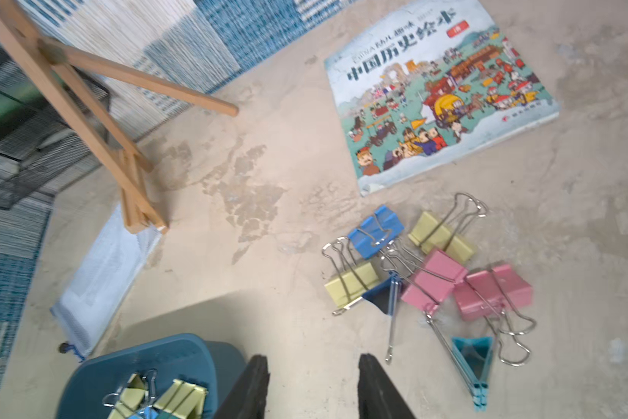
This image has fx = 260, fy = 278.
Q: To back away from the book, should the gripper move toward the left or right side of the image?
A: left
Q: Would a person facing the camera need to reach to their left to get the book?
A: yes
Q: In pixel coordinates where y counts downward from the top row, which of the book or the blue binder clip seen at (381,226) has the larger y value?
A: the blue binder clip
